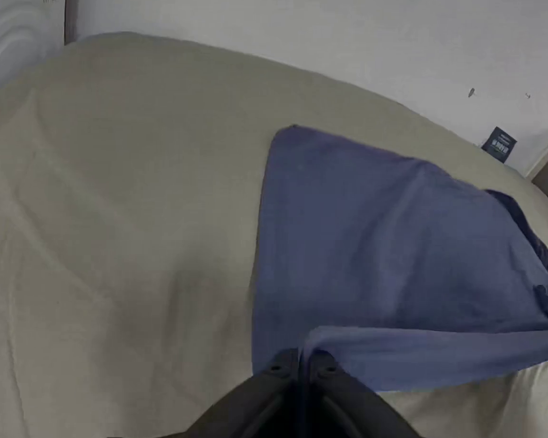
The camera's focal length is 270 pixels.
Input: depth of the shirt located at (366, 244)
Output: about 11.2 in
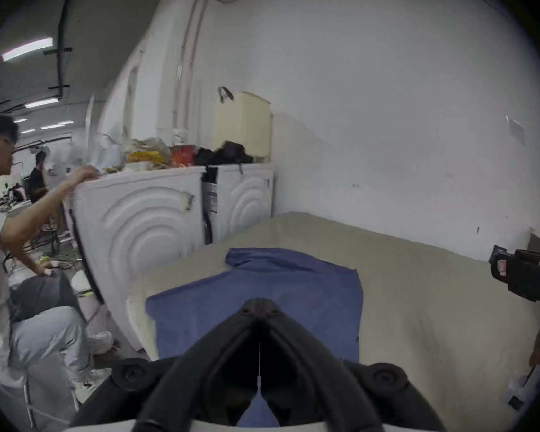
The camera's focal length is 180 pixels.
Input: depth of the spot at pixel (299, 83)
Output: about 46.3 in
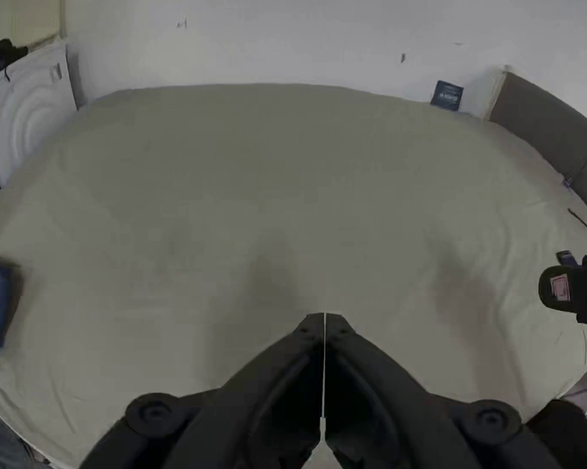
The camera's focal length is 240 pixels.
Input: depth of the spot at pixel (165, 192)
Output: about 14.3 in
